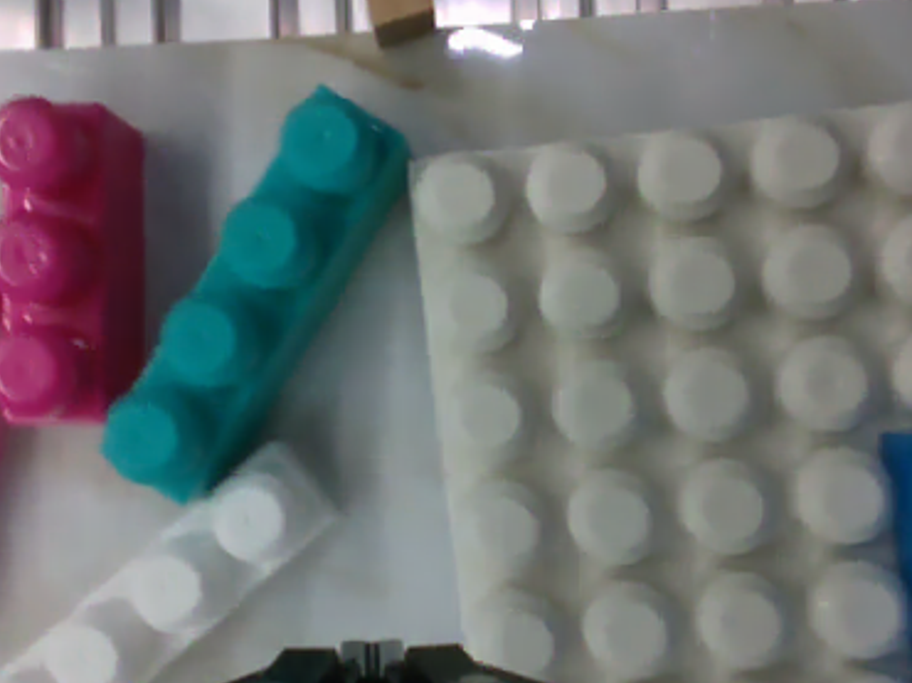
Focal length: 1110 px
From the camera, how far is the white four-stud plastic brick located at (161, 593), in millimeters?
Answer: About 329 mm
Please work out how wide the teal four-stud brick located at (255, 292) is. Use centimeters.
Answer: About 4.0 cm
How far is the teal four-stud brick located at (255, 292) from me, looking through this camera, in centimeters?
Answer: About 31.9 cm
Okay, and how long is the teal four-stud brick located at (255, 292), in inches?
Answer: About 4.7 in
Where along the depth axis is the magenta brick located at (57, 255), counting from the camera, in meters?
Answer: About 0.315 m
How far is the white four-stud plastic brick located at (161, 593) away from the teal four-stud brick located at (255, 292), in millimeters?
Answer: About 93 mm
